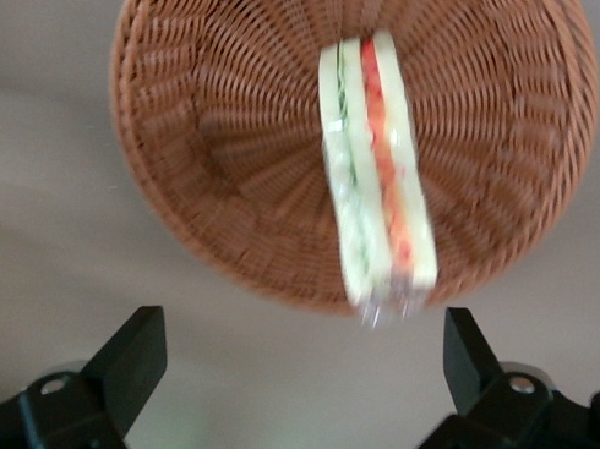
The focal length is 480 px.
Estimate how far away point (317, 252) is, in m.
0.37
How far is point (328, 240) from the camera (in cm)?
37.3
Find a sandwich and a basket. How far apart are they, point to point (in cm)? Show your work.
Sandwich: pixel (376, 185), depth: about 25.7 cm
Basket: pixel (195, 22), depth: about 30.3 cm
Offset across the image: about 15.2 cm
Depth offset = 30.3 - 25.7 = 4.6 cm
Distance = sqrt(offset across the image^2 + depth offset^2) = sqrt(15.2^2 + 4.6^2) = 15.9 cm
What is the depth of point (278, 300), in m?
0.35
